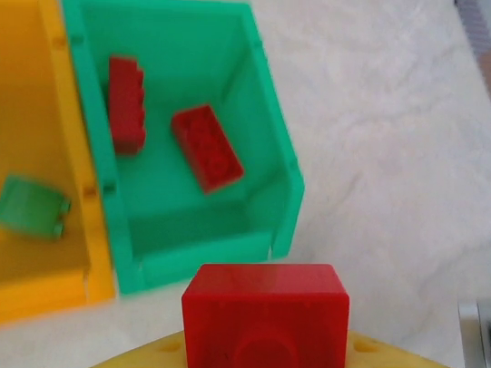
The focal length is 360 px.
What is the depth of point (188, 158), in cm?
27.7
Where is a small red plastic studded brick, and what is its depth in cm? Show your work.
Location: (266, 325)
Edges: (186, 348), (345, 348)
Size in the image = 345 - 186 = 159 px
True size ~ 2.6 cm
Distance = focal length * true size / size in the image = 360 * 2.6 / 159 = 5.9 cm
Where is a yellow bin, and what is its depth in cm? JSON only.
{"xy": [32, 133], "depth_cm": 24.8}
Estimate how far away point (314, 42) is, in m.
0.37
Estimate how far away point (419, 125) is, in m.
0.40
